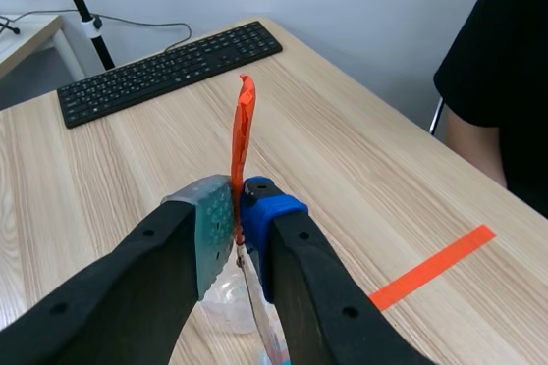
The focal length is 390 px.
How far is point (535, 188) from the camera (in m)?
0.551
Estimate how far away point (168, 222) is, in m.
0.093
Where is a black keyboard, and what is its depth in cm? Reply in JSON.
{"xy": [86, 100], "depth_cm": 68.7}
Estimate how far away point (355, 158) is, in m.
0.546
